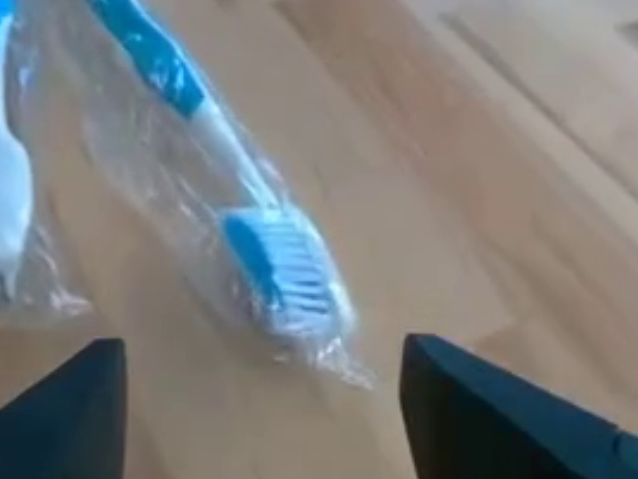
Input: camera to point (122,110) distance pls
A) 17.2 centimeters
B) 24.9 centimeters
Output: A
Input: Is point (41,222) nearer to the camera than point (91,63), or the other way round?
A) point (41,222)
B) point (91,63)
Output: A
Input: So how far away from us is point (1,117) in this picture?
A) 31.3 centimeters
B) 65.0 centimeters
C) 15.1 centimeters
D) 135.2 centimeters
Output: C
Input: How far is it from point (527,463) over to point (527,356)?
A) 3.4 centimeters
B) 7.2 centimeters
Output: B
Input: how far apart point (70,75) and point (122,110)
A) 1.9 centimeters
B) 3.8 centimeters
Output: A
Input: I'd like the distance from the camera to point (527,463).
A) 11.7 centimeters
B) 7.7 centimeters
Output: B
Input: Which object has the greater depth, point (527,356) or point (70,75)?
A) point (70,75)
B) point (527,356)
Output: A
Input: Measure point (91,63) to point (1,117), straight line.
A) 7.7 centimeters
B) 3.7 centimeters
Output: B
